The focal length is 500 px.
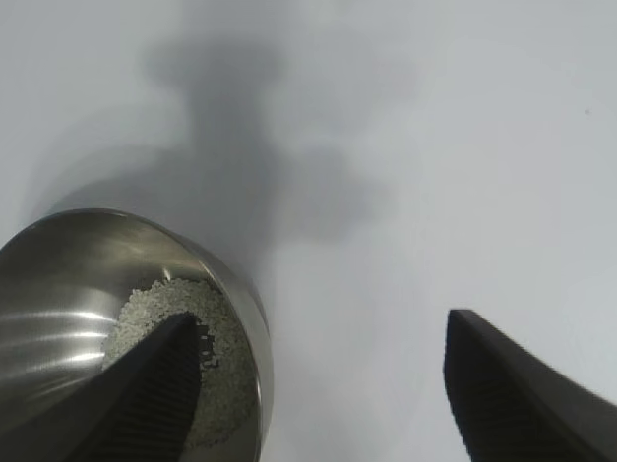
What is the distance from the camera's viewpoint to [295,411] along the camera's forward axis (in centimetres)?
33.4

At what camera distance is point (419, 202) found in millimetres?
323

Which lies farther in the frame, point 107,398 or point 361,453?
point 361,453

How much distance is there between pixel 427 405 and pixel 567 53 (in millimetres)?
231

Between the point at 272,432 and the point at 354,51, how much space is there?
260 millimetres

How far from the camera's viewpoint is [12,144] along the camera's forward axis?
0.408 metres

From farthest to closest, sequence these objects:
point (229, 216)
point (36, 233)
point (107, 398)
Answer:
point (229, 216) > point (36, 233) > point (107, 398)

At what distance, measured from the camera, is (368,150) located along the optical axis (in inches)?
13.13

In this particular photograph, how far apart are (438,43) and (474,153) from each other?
3.01 inches

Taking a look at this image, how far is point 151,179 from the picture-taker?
1.222 ft

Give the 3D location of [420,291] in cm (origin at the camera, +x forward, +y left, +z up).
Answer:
(31.9, -7.1, -3.8)

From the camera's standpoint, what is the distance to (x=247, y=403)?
12.82 inches

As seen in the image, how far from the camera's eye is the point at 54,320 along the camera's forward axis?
1.108 ft

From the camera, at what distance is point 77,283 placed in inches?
13.34

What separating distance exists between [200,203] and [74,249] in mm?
87

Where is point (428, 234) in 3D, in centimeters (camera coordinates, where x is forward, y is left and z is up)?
(32.0, -7.6, -0.2)

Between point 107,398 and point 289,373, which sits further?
point 289,373

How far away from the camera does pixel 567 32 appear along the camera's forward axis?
30.6 cm

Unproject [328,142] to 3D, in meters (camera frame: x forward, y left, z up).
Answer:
(0.341, -0.013, 0.061)

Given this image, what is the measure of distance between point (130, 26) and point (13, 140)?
0.432 ft

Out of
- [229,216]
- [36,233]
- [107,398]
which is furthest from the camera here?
[229,216]

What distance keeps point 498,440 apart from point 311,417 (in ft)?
0.830
